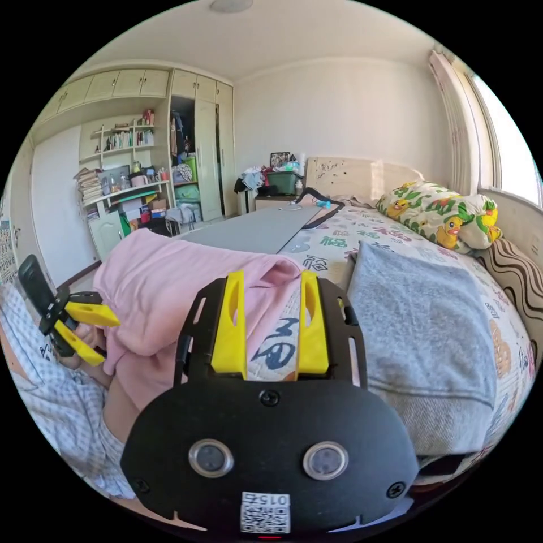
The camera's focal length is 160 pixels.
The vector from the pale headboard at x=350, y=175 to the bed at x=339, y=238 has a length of 206.9 cm.
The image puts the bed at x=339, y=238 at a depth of 64.4 cm.
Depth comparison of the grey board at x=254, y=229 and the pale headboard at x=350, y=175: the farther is the pale headboard.
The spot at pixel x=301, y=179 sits 232.7 cm from the camera.
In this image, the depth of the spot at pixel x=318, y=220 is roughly 95.9 cm.
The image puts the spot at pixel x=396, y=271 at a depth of 29.2 cm.
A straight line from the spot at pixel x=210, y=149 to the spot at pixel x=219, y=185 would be 73.3 cm long.
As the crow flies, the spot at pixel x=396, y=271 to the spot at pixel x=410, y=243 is 54.4 cm.
